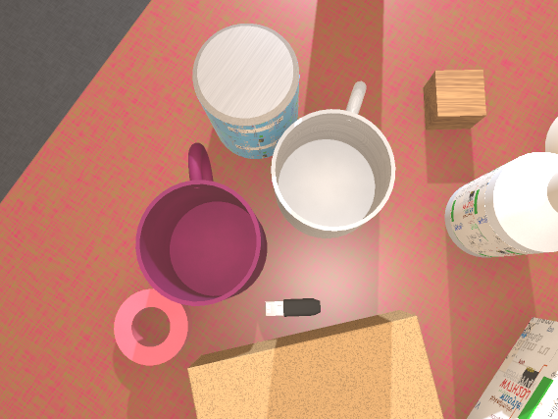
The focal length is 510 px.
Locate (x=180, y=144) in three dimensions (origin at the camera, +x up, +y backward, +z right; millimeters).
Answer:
(58, -455, -88)

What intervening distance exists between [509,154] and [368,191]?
0.128 metres

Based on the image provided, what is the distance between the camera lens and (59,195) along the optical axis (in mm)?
452

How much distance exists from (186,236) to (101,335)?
11.0 cm

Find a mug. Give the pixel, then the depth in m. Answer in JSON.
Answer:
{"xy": [332, 170], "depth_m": 0.445}

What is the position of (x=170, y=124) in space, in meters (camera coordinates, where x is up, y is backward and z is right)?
(0.077, -0.458, -0.098)

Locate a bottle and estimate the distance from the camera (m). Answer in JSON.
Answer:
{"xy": [528, 206], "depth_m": 0.314}

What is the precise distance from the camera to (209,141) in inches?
17.92

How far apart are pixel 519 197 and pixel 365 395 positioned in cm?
17.1

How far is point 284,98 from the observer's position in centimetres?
34.5

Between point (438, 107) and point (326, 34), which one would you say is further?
point (326, 34)

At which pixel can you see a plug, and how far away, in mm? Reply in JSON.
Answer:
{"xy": [293, 307], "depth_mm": 421}

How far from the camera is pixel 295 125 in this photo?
0.375 meters

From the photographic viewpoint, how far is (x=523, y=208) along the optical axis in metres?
0.317

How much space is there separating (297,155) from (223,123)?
0.110 m

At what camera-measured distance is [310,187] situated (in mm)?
443

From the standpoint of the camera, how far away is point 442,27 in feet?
1.518

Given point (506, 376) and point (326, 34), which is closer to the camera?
point (506, 376)

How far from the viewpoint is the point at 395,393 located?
1.194 feet
